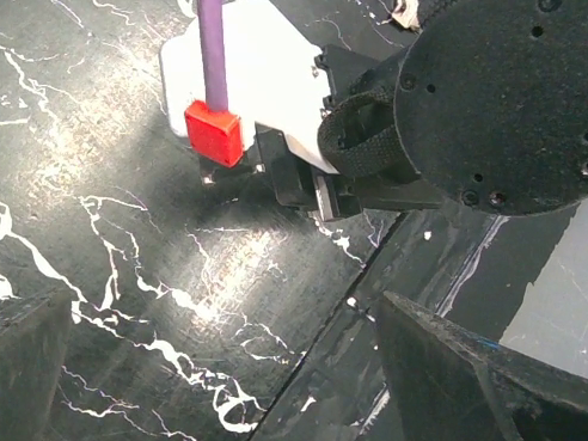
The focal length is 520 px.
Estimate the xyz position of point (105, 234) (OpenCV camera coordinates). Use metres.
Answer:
(-0.117, 0.009, 0.308)

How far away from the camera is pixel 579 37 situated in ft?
0.394

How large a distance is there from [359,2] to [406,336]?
0.316m

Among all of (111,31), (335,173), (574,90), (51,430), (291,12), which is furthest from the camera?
(291,12)

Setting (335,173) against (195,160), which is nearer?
(335,173)

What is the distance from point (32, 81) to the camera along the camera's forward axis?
0.979 ft

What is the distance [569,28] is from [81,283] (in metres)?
0.272

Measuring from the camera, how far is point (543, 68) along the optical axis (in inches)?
4.98

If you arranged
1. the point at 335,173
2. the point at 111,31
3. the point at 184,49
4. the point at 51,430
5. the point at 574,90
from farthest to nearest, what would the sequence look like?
the point at 111,31 → the point at 51,430 → the point at 335,173 → the point at 184,49 → the point at 574,90

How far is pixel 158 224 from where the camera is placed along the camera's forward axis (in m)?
0.321

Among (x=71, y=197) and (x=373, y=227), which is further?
(x=373, y=227)

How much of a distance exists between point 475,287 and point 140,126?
0.882 feet

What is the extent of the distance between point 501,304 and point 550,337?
54mm

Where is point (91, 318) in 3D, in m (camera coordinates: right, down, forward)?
(-0.124, 0.060, 0.301)

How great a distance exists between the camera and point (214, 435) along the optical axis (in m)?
0.324

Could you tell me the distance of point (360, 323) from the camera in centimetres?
37.2

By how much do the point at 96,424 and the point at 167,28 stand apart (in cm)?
25.5

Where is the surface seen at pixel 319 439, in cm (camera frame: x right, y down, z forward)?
(1.7, 15.0, 35.3)

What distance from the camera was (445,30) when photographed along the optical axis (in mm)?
138

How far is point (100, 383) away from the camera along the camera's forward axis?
0.301 metres

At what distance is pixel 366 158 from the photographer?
0.701 ft

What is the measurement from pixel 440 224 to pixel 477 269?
4.5 cm

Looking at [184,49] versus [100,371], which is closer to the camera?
[184,49]
